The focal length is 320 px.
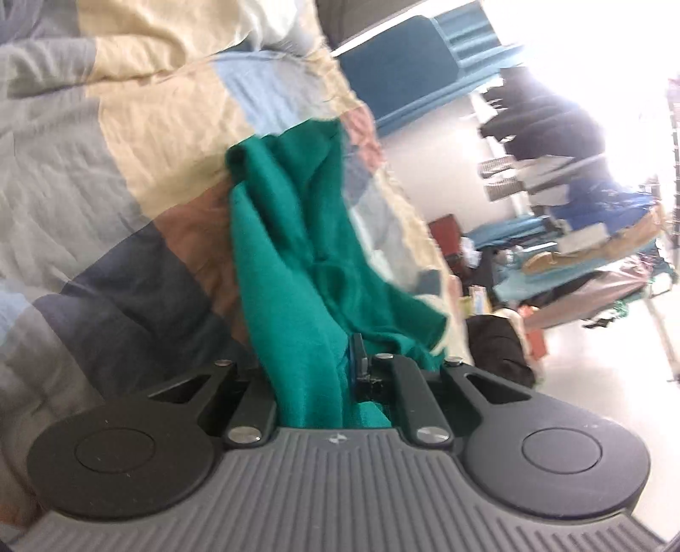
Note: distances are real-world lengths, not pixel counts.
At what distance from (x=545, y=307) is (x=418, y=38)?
169.1cm

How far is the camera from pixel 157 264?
293 millimetres

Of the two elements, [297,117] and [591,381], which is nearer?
[297,117]

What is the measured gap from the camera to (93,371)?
0.199m

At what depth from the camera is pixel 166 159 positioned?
1.115ft

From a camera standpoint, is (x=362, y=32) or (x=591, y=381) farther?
(x=591, y=381)

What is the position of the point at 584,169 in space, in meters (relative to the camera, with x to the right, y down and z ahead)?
(1.486, -0.600, 1.438)

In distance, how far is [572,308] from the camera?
157.1 cm

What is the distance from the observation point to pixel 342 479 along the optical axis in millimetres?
50

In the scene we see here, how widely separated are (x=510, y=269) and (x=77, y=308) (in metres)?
2.108

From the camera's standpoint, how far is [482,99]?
1.876m

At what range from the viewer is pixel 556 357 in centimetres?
207.9

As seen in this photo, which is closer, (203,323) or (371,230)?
(203,323)

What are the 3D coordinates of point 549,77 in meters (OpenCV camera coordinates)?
(1.183, -1.076, 1.255)

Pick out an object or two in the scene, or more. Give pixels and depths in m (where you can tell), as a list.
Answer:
- green garment (289,263)
- patchwork bedspread (128,140): 0.289 m

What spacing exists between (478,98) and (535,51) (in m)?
0.600

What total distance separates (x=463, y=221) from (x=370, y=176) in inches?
82.09

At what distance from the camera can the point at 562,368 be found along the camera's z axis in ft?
6.475
